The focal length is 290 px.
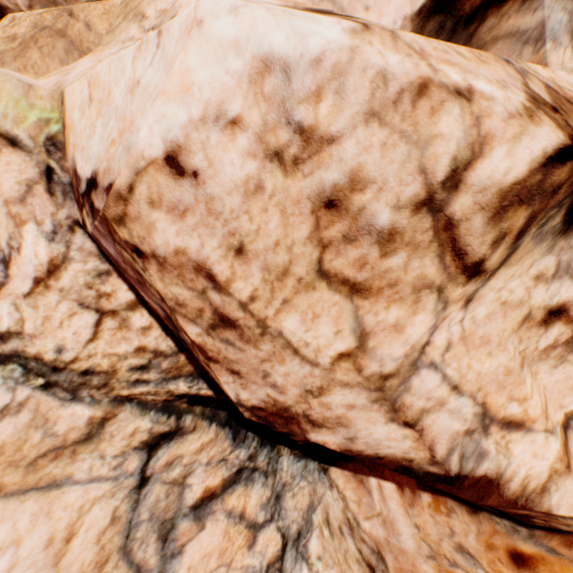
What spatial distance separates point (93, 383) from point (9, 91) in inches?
246

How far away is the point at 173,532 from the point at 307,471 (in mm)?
4460

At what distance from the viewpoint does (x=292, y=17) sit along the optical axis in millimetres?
2895

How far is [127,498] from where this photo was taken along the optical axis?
732 centimetres

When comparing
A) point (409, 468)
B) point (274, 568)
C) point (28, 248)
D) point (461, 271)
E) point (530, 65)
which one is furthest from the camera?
point (274, 568)

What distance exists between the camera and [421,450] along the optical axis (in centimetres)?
438

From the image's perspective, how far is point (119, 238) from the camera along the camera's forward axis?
3852 mm

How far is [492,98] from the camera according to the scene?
114 inches

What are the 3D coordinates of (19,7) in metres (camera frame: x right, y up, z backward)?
(-8.02, 8.37, -8.59)

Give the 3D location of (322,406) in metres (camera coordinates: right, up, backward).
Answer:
(0.59, -1.95, -4.65)

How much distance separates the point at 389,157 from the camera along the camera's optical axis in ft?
9.95

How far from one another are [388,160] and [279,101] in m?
1.30

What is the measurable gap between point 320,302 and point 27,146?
21.8ft

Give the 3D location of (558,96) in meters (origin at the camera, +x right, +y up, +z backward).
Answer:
(3.30, 2.31, -3.48)

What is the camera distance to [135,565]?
745 cm

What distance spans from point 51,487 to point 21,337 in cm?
353

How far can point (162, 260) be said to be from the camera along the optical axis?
3.79 m

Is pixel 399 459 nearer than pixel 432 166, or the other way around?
pixel 432 166

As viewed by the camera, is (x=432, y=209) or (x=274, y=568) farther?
(x=274, y=568)

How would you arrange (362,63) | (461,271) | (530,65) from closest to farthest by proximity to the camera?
(362,63) → (461,271) → (530,65)

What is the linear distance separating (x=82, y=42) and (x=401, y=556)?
56.1 ft

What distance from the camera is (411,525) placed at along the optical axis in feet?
26.8

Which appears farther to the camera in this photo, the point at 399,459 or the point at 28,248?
the point at 28,248
